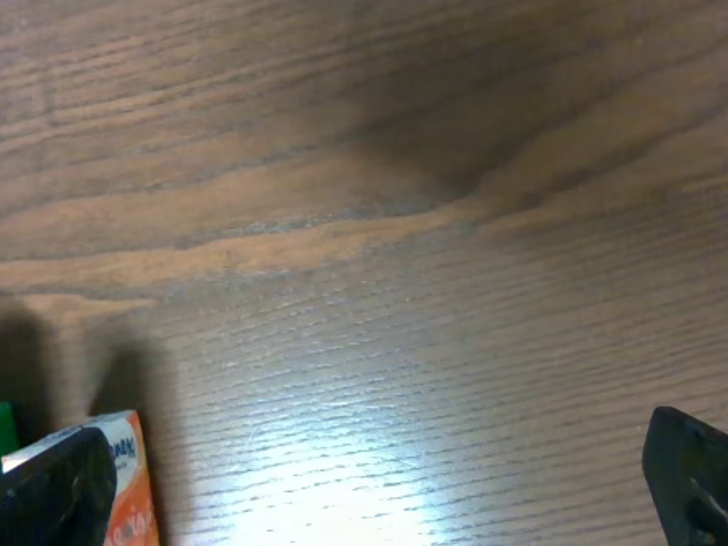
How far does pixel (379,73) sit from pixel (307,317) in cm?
10.3 cm
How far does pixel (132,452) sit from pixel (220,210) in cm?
10.4 cm
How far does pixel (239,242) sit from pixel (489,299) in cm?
10.4 cm
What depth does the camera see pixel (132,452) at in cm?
21.1 cm
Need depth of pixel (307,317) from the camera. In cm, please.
21.6 cm
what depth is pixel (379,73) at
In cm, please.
21.2 cm
